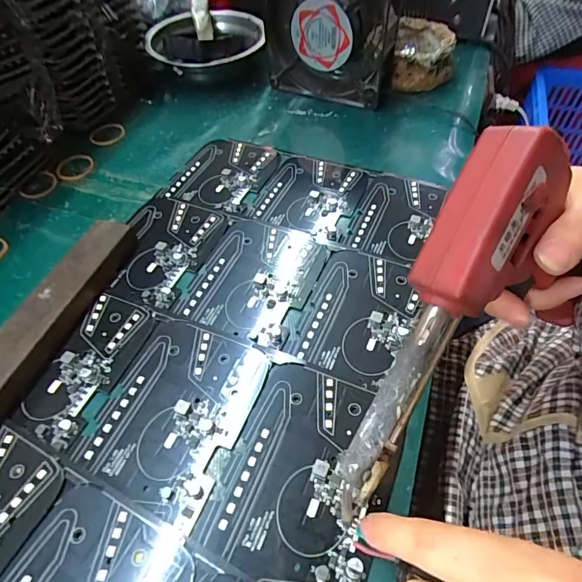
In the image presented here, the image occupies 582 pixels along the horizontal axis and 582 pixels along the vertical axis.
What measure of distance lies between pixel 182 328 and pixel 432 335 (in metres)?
0.15

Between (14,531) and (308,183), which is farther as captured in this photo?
(308,183)

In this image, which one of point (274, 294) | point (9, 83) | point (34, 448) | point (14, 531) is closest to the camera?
point (14, 531)

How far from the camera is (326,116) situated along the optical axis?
16.17 inches

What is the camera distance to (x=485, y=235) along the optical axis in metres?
0.17

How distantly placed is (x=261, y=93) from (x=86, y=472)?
15.02 inches

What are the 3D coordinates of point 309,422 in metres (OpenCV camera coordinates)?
(0.010, 0.069, 0.219)

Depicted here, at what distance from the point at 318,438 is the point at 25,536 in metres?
0.14

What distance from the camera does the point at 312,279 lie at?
28.0cm

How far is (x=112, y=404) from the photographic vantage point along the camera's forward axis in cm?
23.2

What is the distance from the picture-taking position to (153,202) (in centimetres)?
33.2

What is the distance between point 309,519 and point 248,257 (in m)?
0.17

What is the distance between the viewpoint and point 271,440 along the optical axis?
0.21 metres

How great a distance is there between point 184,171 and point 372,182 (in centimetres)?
16.0

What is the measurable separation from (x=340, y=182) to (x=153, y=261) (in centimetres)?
16.2

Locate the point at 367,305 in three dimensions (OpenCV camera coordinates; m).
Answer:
(0.048, 0.009, 0.262)

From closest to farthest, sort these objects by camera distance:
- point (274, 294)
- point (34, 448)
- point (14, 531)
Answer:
point (14, 531)
point (34, 448)
point (274, 294)

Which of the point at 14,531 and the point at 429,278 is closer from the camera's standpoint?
the point at 429,278

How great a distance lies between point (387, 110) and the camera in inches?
16.22

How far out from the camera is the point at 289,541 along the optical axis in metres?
0.19

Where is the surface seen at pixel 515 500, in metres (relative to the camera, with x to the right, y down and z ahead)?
(0.137, 0.128, 0.255)

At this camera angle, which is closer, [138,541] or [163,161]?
[138,541]

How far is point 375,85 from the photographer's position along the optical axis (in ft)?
1.31
